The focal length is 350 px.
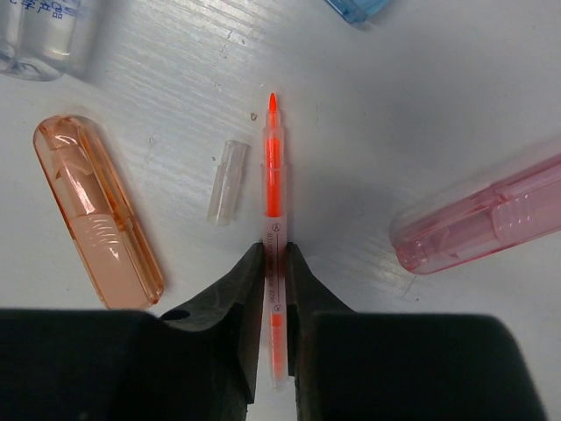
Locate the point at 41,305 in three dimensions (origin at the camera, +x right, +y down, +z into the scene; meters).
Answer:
(-0.120, 0.048, 0.166)

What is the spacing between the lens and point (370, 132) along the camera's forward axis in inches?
4.98

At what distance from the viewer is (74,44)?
11.2cm

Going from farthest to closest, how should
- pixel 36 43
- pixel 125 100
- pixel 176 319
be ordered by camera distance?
pixel 125 100, pixel 36 43, pixel 176 319

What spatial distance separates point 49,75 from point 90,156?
2.9cm

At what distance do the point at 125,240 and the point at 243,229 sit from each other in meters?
0.047

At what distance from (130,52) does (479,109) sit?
0.124m

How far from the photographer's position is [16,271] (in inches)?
6.20

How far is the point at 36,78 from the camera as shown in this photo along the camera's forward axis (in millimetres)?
112

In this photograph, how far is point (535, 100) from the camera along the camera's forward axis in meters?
0.120

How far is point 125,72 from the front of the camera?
120 mm

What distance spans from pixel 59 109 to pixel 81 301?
9.1 cm

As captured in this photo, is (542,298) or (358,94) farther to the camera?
(542,298)

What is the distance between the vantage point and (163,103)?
0.408 ft

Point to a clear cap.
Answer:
(228,181)

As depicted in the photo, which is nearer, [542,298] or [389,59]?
[389,59]

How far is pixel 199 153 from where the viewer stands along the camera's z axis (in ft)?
0.432

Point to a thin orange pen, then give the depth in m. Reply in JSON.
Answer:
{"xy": [273, 167], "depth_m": 0.130}

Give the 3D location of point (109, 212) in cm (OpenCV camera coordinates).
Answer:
(-6.9, 0.2, 13.2)
